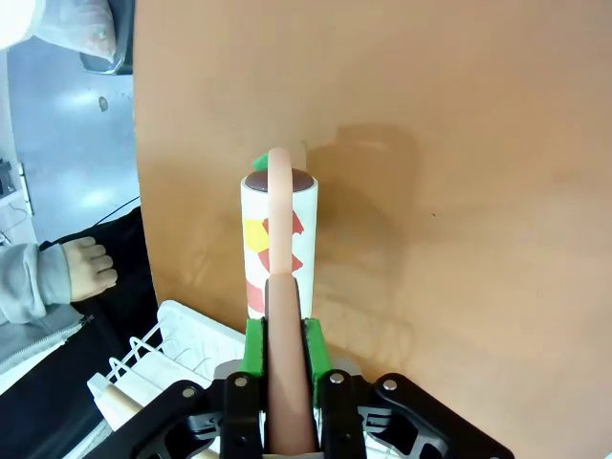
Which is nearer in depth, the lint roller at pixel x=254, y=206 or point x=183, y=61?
the lint roller at pixel x=254, y=206
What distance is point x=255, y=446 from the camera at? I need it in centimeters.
Roughly 7.4 cm from the viewpoint.
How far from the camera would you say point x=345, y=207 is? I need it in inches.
Roughly 9.6 in.
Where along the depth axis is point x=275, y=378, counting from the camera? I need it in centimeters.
Its depth is about 10.9 cm.
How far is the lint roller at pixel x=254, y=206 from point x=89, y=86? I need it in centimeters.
Estimated: 167.4 cm.
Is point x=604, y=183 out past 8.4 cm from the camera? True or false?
true
